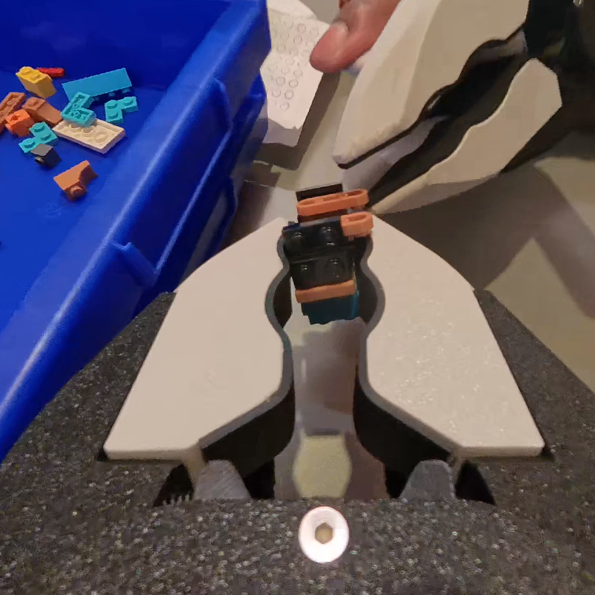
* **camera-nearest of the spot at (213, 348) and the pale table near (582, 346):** spot at (213, 348)
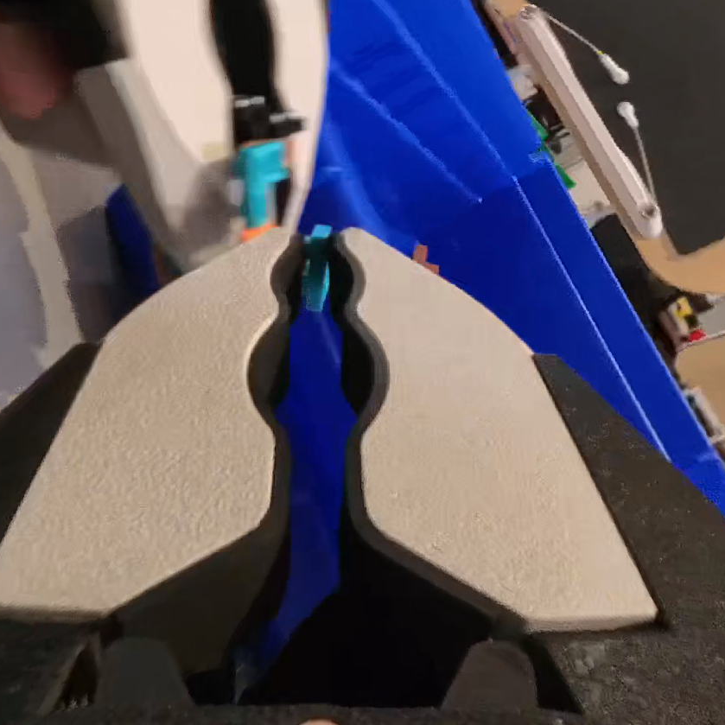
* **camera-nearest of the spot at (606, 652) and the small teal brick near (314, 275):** spot at (606, 652)
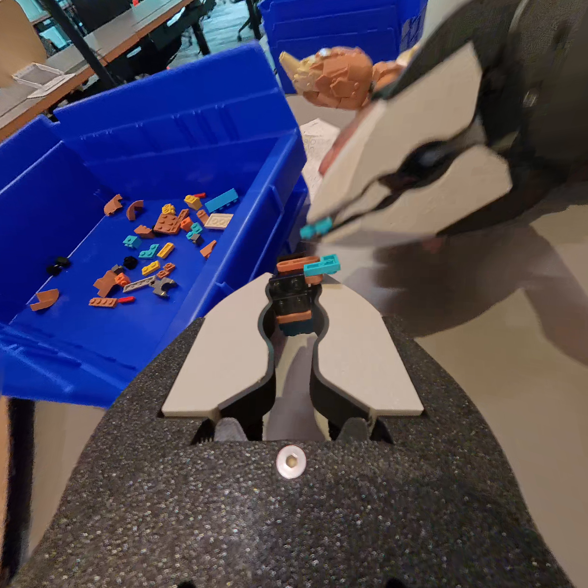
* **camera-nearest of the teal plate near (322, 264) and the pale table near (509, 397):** teal plate
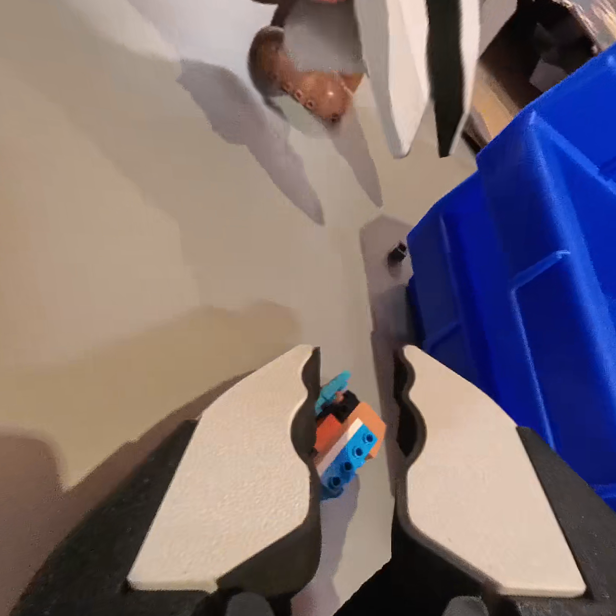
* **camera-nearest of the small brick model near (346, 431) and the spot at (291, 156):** small brick model near (346, 431)
